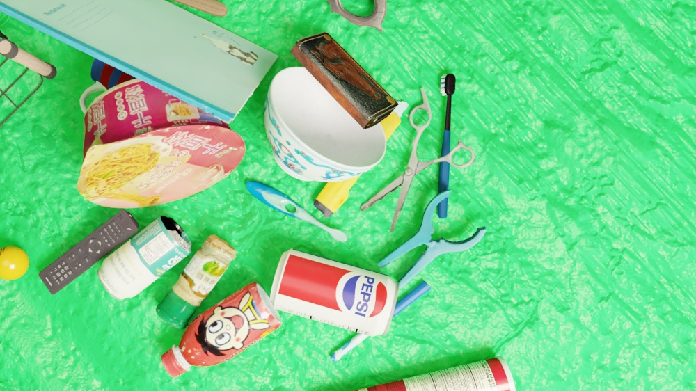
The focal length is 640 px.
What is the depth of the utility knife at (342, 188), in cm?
74.2
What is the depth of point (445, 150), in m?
0.732
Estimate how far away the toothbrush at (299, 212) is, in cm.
74.6
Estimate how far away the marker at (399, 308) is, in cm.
74.2
